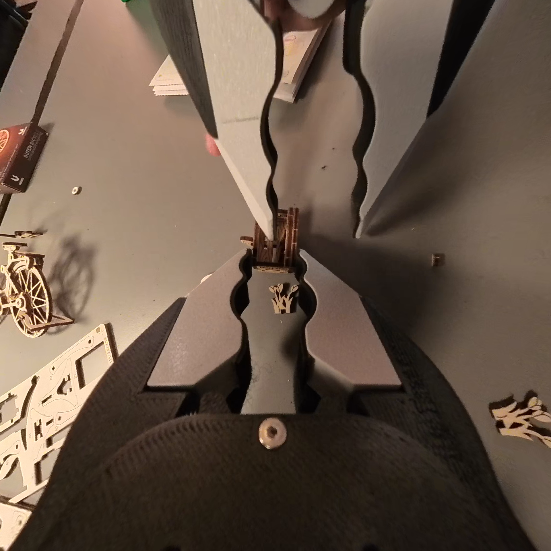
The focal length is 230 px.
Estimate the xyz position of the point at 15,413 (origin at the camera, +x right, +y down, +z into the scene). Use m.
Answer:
(-0.238, 0.126, 0.212)

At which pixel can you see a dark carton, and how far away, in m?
(21, 158), 0.296 m

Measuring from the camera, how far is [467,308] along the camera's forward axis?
11.9 cm

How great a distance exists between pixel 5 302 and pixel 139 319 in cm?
15.4

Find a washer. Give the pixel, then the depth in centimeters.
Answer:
(77, 190), 25.9 centimeters

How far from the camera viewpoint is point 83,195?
25.7cm

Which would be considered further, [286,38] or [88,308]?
[88,308]

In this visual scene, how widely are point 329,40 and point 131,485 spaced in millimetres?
283

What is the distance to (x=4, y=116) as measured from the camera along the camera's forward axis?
0.385 metres

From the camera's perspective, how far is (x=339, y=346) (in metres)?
0.074

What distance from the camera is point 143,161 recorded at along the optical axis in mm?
235

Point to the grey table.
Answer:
(149, 178)

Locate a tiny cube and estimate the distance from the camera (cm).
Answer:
(437, 259), 12.7 cm

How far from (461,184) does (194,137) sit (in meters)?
0.217

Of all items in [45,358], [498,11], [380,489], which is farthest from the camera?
[45,358]

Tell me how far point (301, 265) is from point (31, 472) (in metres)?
0.275

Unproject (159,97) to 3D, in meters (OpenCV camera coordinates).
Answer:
(-0.126, -0.193, 0.250)

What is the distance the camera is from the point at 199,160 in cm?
20.8

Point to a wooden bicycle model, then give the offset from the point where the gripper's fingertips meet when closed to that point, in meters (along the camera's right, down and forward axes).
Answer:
(23,298), offset (-0.226, 0.036, 0.055)

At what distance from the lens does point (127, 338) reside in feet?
0.622

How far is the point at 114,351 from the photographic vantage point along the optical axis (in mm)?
191

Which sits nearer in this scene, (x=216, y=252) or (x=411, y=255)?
(x=411, y=255)
